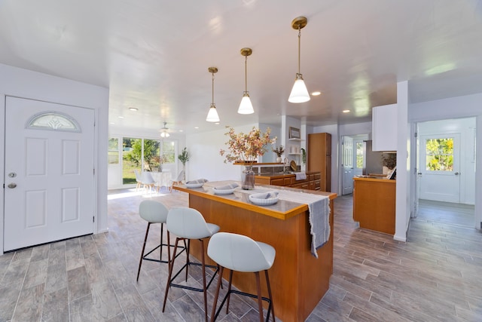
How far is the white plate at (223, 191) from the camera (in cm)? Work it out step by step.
Edges: (212, 191), (234, 192)
Physical size ≈ 20.9 cm
Size in pixels = √((234 - 212)² + (192 - 191)²) = 22 px
Focal length ≈ 200 px
Distance = focal length × physical size / size in pixels = 200 × 20.9 / 22 = 190.0 cm
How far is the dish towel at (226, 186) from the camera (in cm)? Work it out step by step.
Edges: (215, 189), (238, 184)
Physical size ≈ 25.1 cm
Size in pixels = √((238 - 215)² + (189 - 184)²) = 24 px
Distance = focal length × physical size / size in pixels = 200 × 25.1 / 24 = 209.2 cm
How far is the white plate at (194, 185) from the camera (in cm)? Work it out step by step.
Edges: (185, 185), (203, 184)
Physical size ≈ 21.9 cm
Size in pixels = √((203 - 185)² + (185 - 184)²) = 18 px
Distance = focal length × physical size / size in pixels = 200 × 21.9 / 18 = 243.3 cm
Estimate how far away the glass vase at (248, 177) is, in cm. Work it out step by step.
Edges: (248, 165), (248, 190)
Physical size ≈ 28.1 cm
Size in pixels = 190 - 165 = 25 px
Distance = focal length × physical size / size in pixels = 200 × 28.1 / 25 = 224.8 cm
